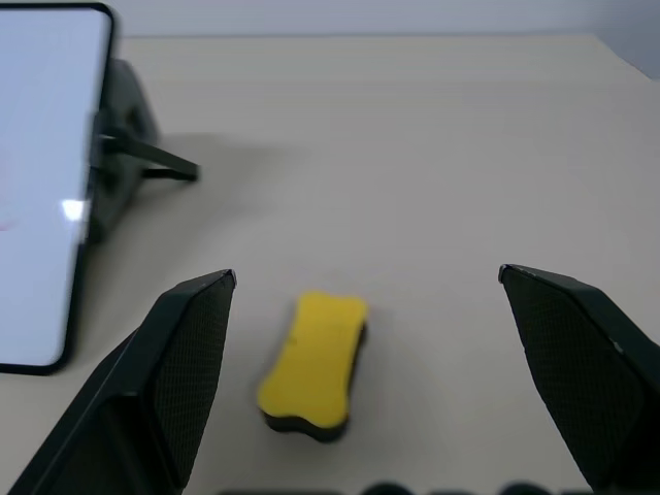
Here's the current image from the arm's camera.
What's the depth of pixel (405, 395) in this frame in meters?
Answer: 0.176
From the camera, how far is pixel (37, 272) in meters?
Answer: 0.205
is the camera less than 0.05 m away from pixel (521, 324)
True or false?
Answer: false
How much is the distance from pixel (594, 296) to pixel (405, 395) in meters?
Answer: 0.117
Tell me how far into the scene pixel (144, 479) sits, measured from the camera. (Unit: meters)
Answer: 0.063
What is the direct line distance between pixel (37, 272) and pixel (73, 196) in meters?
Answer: 0.043
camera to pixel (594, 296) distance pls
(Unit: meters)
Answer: 0.074
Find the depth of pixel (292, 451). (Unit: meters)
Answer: 0.166
